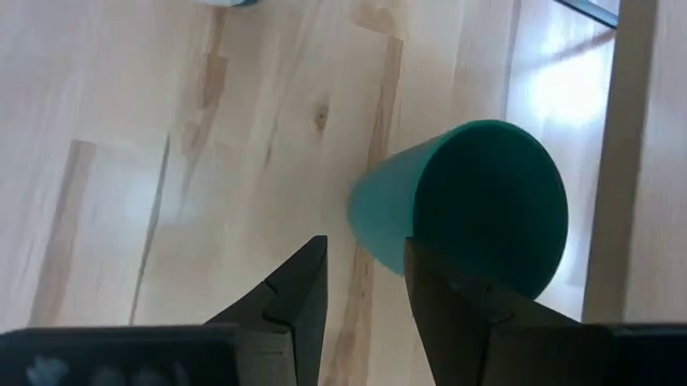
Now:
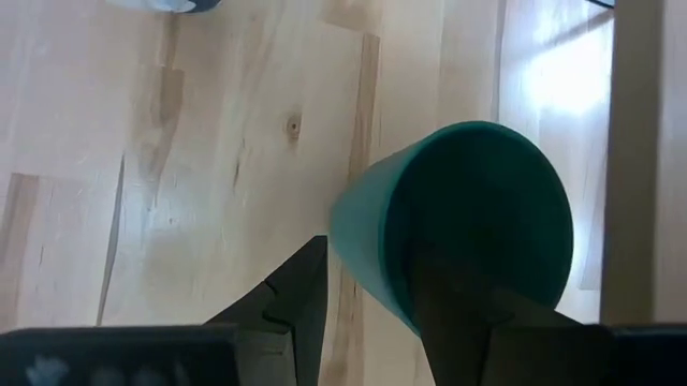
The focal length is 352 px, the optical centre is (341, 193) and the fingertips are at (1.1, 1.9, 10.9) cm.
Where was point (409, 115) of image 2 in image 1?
[426, 113]
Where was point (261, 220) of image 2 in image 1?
[286, 201]
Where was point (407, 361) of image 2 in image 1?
[409, 339]
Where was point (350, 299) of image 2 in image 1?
[362, 277]
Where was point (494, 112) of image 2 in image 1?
[502, 116]
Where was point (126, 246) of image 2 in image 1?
[164, 219]
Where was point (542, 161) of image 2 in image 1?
[547, 160]
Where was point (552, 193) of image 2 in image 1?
[553, 192]
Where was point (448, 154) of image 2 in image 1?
[465, 149]
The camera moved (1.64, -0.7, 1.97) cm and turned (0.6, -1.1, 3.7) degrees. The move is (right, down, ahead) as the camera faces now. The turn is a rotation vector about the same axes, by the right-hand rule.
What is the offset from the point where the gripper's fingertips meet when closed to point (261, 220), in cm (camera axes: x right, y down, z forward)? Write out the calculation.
Same point in image 1: (286, 201)
Lens distortion: small
With the camera's turn undone = (286, 201) rotated by (-0.6, 1.1, -3.7) degrees = (294, 208)
Parallax in x = 294 - 261 = 33 px
Pixels from centre = 294 - 341 = -47 px
Depth = (focal length × move right - pixels from centre × move ahead) / parallax = (352 × 1.64 - (-47) × 1.97) / 33 = (577.28 - (-92.59)) / 33 = 669.87 / 33 = 20.3 cm
Right of the camera = (x - centre x) × depth / focal length = (261 - 341) × 20.3 / 352 = -4.6 cm
Down from the camera = (y - centre y) × depth / focal length = (220 - 193) × 20.3 / 352 = 1.6 cm
From the fingertips = (right, down, depth) - fingertips = (-4.6, 1.6, 20.3) - (1.1, 1.9, 10.9) = (-5.7, -0.3, 9.4) cm
Would closing now pinch that exact spot? no
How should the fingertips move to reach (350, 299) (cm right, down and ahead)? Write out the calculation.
Same point in image 1: (362, 277)
Lens distortion: small
With the camera's turn undone = (362, 277) rotated by (-0.6, 1.1, -3.7) degrees = (374, 279)
Parallax in x = 374 - 350 = 24 px
Pixels from centre = 374 - 341 = 33 px
Depth = (focal length × move right - pixels from centre × move ahead) / parallax = (352 × 1.64 - 33 × 1.97) / 24 = (577.28 - 65.01) / 24 = 512.27 / 24 = 21.3 cm
Right of the camera = (x - centre x) × depth / focal length = (350 - 341) × 21.3 / 352 = 0.5 cm
Down from the camera = (y - centre y) × depth / focal length = (299 - 193) × 21.3 / 352 = 6.4 cm
From the fingertips = (right, down, depth) - fingertips = (0.5, 6.4, 21.3) - (1.1, 1.9, 10.9) = (-0.6, 4.5, 10.4) cm
Would closing now pinch that exact spot? no
